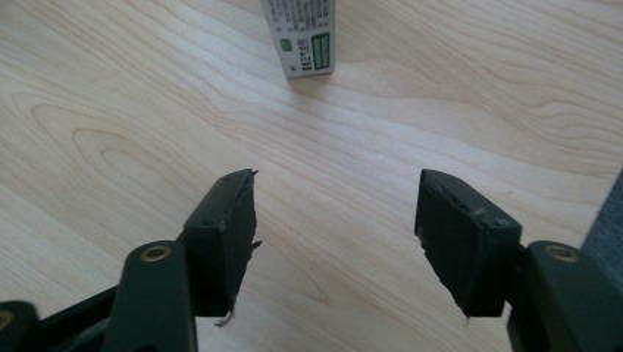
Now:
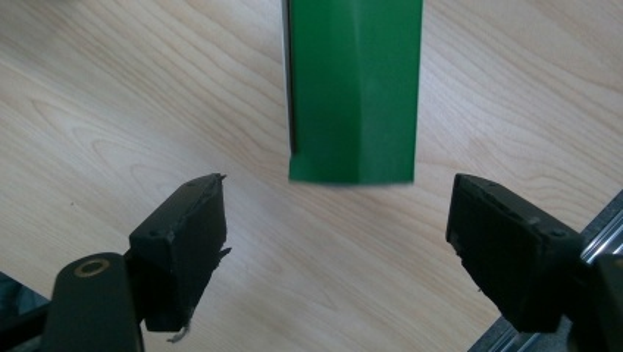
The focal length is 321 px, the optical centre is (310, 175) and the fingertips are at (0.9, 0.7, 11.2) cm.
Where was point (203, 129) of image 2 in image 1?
[160, 83]
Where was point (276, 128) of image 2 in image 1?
[242, 76]
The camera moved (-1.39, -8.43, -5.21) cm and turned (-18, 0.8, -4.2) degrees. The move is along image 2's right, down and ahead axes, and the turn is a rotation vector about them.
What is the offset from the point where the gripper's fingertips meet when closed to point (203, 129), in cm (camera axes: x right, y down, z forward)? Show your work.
Same point in image 1: (160, 83)
Lens distortion: small
Without the rotation = (160, 83) rotated by (18, -0.8, 4.2) degrees = (141, -57)
Shift in y = -57 − 129 = -186 px
Pixels from centre = -57 − 175 = -232 px
Depth = (focal length × move down − pixels from centre × move ahead) / shift = (321 × (-8.43) − (-232) × (-5.21)) / (-186) = (-2706.03 − 1208.72) / (-186) = -3914.75 / (-186) = 21.0 cm
Right of the camera = (x − centre x) × depth / focal length = (203 − 310) × 21.0 / 321 = -7.0 cm
Down from the camera = (y − centre y) × depth / focal length = (129 − 175) × 21.0 / 321 = -3.0 cm
From the fingertips = (right, down, depth) − fingertips = (-7.0, -3.0, 21.0) − (0.9, 0.7, 11.2) = (-7.9, -3.7, 9.8) cm
Would closing now pinch that exact spot? no
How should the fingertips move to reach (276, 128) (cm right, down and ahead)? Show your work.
Same point in image 1: (242, 76)
Lens distortion: small
Without the rotation = (242, 76) rotated by (18, -0.8, 4.2) degrees = (238, -58)
Shift in y = -58 − 128 = -186 px
Pixels from centre = -58 − 175 = -233 px
Depth = (focal length × move down − pixels from centre × move ahead) / shift = (321 × (-8.43) − (-233) × (-5.21)) / (-186) = (-2706.03 − 1213.93) / (-186) = -3919.96 / (-186) = 21.1 cm
Right of the camera = (x − centre x) × depth / focal length = (276 − 310) × 21.1 / 321 = -2.2 cm
Down from the camera = (y − centre y) × depth / focal length = (128 − 175) × 21.1 / 321 = -3.1 cm
From the fingertips = (right, down, depth) − fingertips = (-2.2, -3.1, 21.1) − (0.9, 0.7, 11.2) = (-3.1, -3.8, 9.9) cm
Would closing now pinch that exact spot? no
